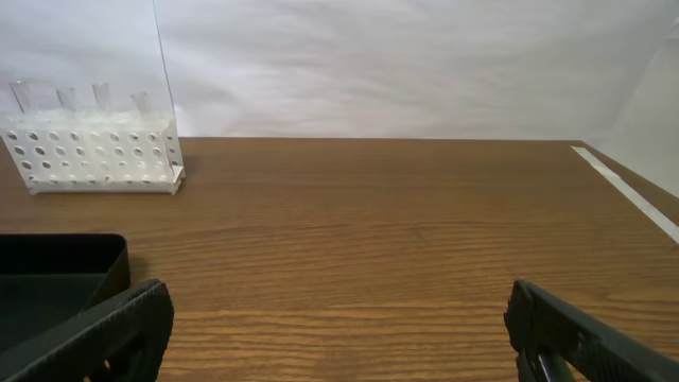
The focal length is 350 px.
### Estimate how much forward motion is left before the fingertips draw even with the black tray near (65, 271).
14.3 cm.

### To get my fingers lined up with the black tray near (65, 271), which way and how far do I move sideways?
Left: 26.7 cm.

